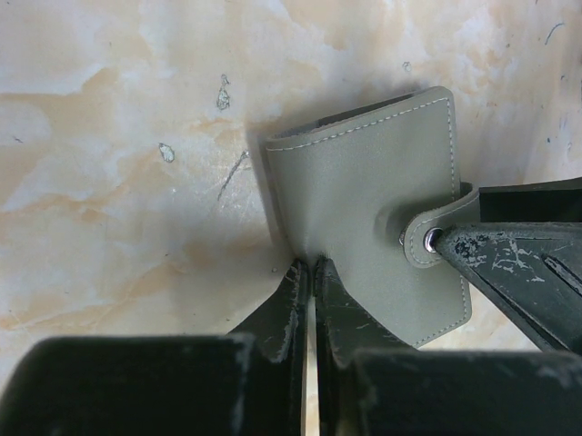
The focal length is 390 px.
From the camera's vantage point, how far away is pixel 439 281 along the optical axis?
16.0 centimetres

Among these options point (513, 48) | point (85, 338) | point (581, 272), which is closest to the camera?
point (85, 338)

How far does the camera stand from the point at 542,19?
0.191m

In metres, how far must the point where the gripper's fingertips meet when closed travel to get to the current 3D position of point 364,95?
0.069

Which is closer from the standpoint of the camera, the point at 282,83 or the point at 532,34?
the point at 282,83

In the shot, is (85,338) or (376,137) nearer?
(85,338)

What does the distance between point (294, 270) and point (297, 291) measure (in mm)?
21

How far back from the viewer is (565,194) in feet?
0.528

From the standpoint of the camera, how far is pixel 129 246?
12.1 cm

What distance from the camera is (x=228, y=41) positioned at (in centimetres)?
12.0

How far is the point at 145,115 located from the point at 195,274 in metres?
0.053

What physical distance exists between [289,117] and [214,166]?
32 mm

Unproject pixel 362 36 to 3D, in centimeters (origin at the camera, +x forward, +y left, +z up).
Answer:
(14.3, -2.6, 6.7)

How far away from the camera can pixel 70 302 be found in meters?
0.117

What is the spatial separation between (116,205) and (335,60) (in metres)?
0.088

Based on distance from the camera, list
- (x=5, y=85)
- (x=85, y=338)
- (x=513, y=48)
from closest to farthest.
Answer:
1. (x=85, y=338)
2. (x=5, y=85)
3. (x=513, y=48)

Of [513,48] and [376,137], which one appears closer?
[376,137]

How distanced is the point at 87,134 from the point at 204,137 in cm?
3.2

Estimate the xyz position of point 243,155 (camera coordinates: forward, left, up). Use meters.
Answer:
(0.131, 0.016, 0.021)

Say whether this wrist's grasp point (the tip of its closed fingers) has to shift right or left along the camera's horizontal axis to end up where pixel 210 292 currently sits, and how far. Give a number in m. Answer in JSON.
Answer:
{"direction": "left", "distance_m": 0.035}

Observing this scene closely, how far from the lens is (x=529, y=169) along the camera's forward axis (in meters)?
0.216

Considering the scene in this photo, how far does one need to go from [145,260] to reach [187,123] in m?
0.044

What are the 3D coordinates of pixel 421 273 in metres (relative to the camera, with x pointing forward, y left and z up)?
(0.156, -0.053, -0.023)

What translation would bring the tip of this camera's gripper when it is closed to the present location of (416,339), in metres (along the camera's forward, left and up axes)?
(0.016, -0.046, -0.033)

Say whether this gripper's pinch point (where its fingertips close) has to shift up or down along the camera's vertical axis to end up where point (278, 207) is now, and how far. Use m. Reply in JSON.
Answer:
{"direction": "up", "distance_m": 0.023}

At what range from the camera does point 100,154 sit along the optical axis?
0.365 ft

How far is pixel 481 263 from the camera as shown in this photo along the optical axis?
134 mm
